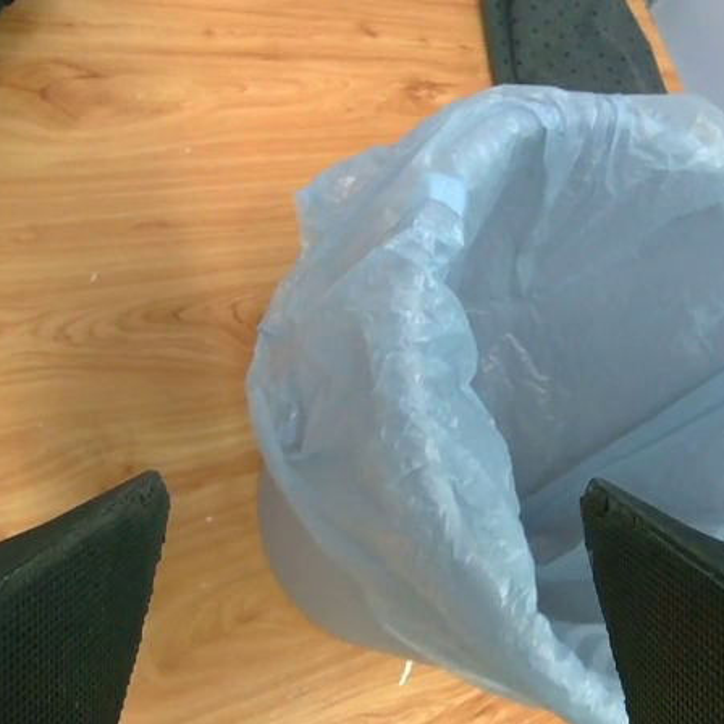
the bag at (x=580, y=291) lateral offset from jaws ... right: 11.1 cm
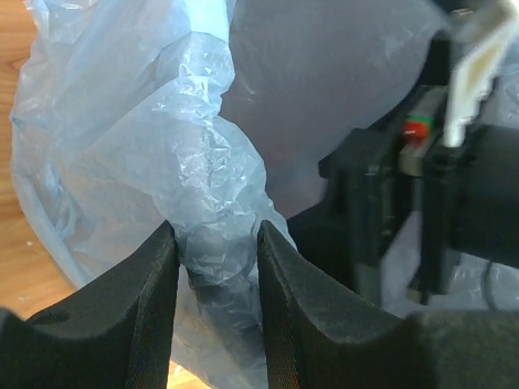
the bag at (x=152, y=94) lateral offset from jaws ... left: 1.7 cm
